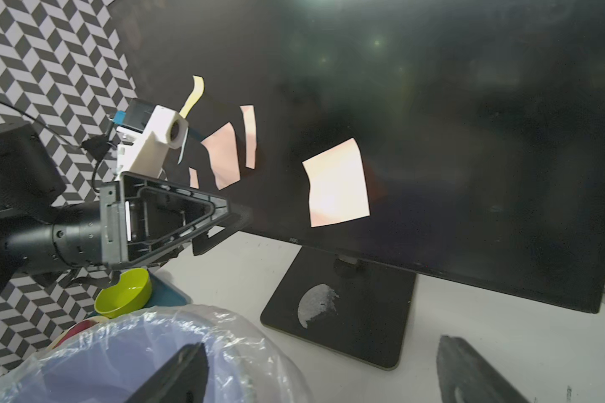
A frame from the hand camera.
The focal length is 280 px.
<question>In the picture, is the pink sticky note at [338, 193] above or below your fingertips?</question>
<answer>In the picture, the pink sticky note at [338, 193] is above the fingertips.</answer>
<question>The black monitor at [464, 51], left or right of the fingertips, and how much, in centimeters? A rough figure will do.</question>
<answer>To line the gripper up with the black monitor at [464, 51], it needs to move 12 cm to the right.</answer>
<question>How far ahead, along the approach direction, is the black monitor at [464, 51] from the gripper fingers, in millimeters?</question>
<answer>Depth-wise, along the approach, the black monitor at [464, 51] lies in front of the fingers by 164 mm.</answer>
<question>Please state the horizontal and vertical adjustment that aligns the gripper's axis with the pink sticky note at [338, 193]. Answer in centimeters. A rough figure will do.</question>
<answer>The sideways and vertical offset from the gripper's axis to the pink sticky note at [338, 193] is 5 cm to the right and 6 cm down.</answer>
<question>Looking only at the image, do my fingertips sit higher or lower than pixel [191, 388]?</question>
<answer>The fingertips are higher in the image.</answer>
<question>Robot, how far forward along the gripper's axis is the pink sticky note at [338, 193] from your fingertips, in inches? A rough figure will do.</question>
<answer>To be level with the pink sticky note at [338, 193], the gripper must still advance 9 in.</answer>
